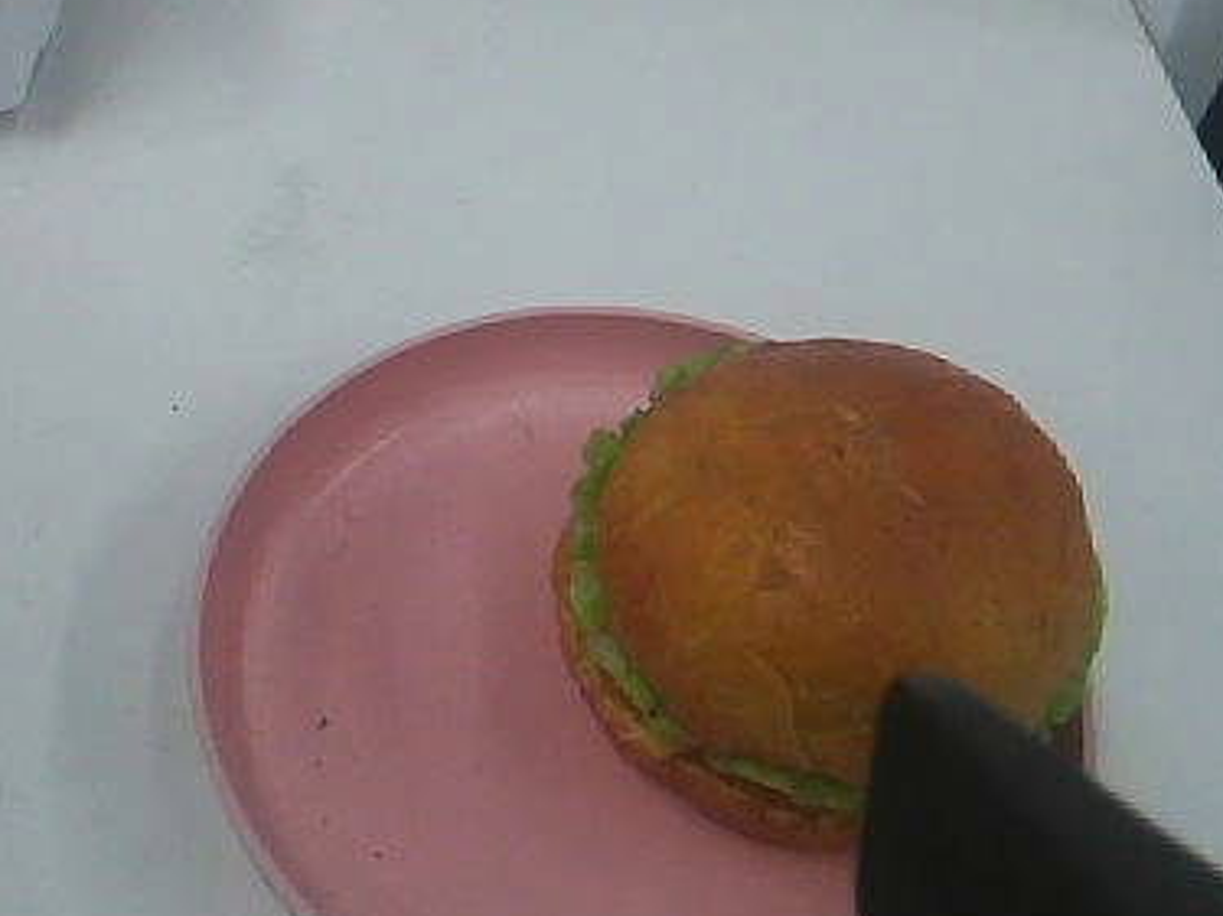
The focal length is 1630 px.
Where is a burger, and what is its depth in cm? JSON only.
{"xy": [830, 565], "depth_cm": 31.0}
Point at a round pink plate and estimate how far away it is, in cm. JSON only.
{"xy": [376, 679], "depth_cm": 38.9}
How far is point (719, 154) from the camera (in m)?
0.536
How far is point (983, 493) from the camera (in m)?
0.315
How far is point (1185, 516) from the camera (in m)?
0.440
